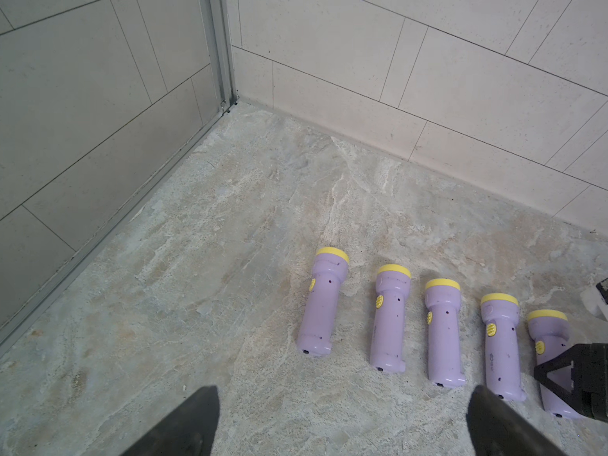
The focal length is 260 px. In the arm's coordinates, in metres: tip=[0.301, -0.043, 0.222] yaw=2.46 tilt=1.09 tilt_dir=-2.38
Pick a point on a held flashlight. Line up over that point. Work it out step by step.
Held flashlight: pixel (549, 337)
Spot straight below the gripper: (296, 425)
Offset right in the picture ≈ 0.323 m
Offset up in the picture ≈ 0.091 m
Picture right, in the arm's axes = (cos(yaw), sin(yaw)) = (cos(2.46), sin(2.46)) = (-0.777, 0.630)
Picture up, in the arm's axes = (-sin(yaw), cos(yaw)) = (-0.630, -0.777)
Move = offset right × picture right + offset up × picture up = 0.323 × (-0.777, 0.630) + 0.091 × (-0.630, -0.777) = (-0.308, 0.133) m
New position = tip + move = (0.301, -0.043) + (-0.308, 0.133) = (-0.007, 0.090) m
Distance to move = √((-0.308)² + 0.133²) = 0.335 m
Lined up to begin with (within 0.02 m)? 0.335 ≥ 0.02, so no
